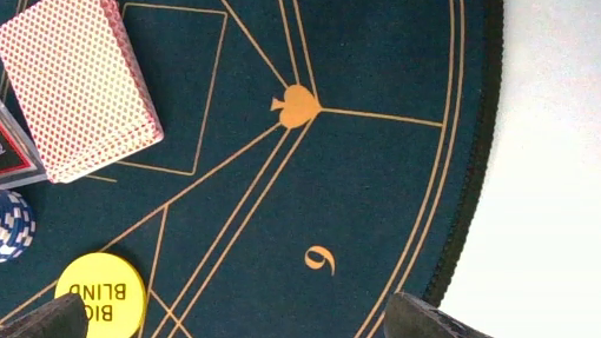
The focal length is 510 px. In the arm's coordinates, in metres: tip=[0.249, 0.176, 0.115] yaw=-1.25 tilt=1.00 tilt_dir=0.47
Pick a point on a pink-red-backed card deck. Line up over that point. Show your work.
Pink-red-backed card deck: at (66, 52)
Going straight down, the gripper lands at: (283, 301)
Error right in the picture ≈ -0.110 m
Error up in the picture ≈ 0.131 m
Picture right, in the arm's axes = (cos(yaw), sin(yaw)) = (cos(-1.25), sin(-1.25)) = (0.315, -0.949)
Picture up, in the arm's axes = (-sin(yaw), cos(yaw)) = (0.949, 0.315)
Move = error right × picture right + error up × picture up = -0.110 × (0.315, -0.949) + 0.131 × (0.949, 0.315) = (0.090, 0.146) m
Target = tip + move = (0.249, 0.176) + (0.090, 0.146) = (0.339, 0.322) m
Distance to move = √(0.090² + 0.146²) = 0.172 m
Lined up before the move (within 0.02 m)? 0.172 ≥ 0.02, so no
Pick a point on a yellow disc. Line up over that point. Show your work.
Yellow disc: at (100, 278)
Going straight down, the gripper lands at: (283, 301)
Error right in the picture ≈ -0.095 m
Error up in the picture ≈ 0.013 m
Picture right, in the arm's axes = (cos(yaw), sin(yaw)) = (cos(-1.25), sin(-1.25)) = (0.315, -0.949)
Picture up, in the arm's axes = (-sin(yaw), cos(yaw)) = (0.949, 0.315)
Move = error right × picture right + error up × picture up = -0.095 × (0.315, -0.949) + 0.013 × (0.949, 0.315) = (-0.018, 0.094) m
Target = tip + move = (0.249, 0.176) + (-0.018, 0.094) = (0.231, 0.270) m
Distance to move = √((-0.018)² + 0.094²) = 0.096 m
Lined up before the move (within 0.02 m)? 0.096 ≥ 0.02, so no
